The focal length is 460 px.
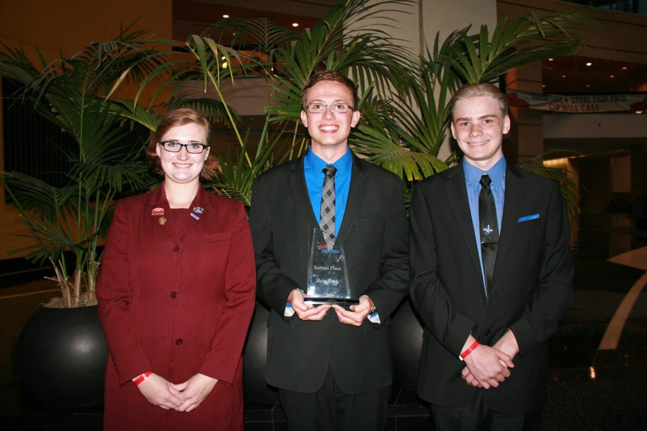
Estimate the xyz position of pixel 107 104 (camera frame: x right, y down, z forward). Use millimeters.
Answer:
(-1483, -766, 3150)

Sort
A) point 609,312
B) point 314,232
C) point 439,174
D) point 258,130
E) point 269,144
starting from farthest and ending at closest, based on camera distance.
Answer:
point 258,130
point 609,312
point 269,144
point 439,174
point 314,232

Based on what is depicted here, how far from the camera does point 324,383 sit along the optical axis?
6.14ft

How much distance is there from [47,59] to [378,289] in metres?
9.51

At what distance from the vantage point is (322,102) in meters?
1.98

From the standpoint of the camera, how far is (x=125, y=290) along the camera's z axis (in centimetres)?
179

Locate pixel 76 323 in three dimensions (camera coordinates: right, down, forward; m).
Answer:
(-1.65, 0.72, 3.06)

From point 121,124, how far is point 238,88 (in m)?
10.1

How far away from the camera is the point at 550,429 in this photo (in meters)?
2.90

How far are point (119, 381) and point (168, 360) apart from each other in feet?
0.65

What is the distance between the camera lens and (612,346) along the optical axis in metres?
4.33

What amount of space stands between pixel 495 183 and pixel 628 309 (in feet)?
16.2

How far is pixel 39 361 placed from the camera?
301 centimetres

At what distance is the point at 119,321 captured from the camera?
5.70ft

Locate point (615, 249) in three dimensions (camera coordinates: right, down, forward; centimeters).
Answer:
(742, 87, 1166)

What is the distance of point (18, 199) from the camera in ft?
12.4

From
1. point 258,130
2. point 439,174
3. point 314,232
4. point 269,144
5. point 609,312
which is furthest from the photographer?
point 258,130

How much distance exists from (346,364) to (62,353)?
215cm

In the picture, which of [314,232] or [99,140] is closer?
[314,232]

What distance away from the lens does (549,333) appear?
180 centimetres

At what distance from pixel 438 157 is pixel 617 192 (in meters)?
22.8

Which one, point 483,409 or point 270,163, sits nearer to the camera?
point 483,409

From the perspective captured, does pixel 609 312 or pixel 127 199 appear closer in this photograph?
pixel 127 199
